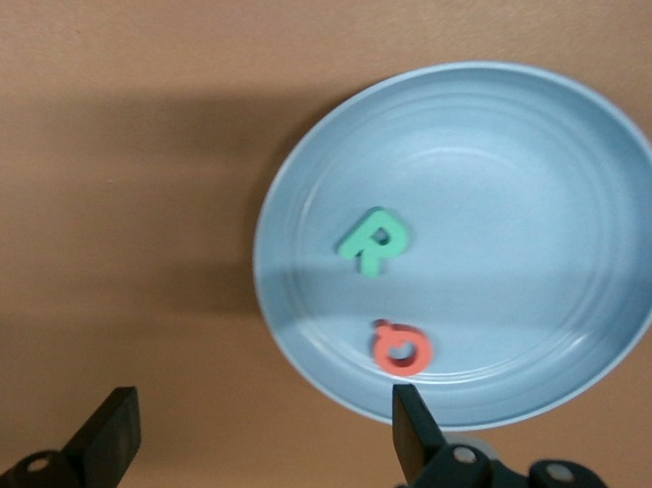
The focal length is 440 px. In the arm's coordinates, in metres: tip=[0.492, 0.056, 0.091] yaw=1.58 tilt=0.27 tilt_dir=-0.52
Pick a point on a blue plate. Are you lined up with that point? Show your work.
Blue plate: pixel (564, 162)
Spot straight below the gripper: (294, 288)
Error right in the picture ≈ 0.130 m
Error up in the picture ≈ 0.072 m
Picture right, in the arm's axes = (cos(yaw), sin(yaw)) = (cos(1.58), sin(1.58)) = (-0.009, 1.000)
Picture up, in the arm's axes = (-sin(yaw), cos(yaw)) = (-1.000, -0.009)
Move = error right * picture right + error up * picture up = 0.130 * (-0.009, 1.000) + 0.072 * (-1.000, -0.009) = (-0.073, 0.129) m
New position = tip + move = (0.492, 0.056) + (-0.073, 0.129) = (0.419, 0.185) m
Length of the move = sqrt((-0.073)^2 + 0.129^2) = 0.148 m
Lined up (within 0.02 m)? 0.148 >= 0.02, so no
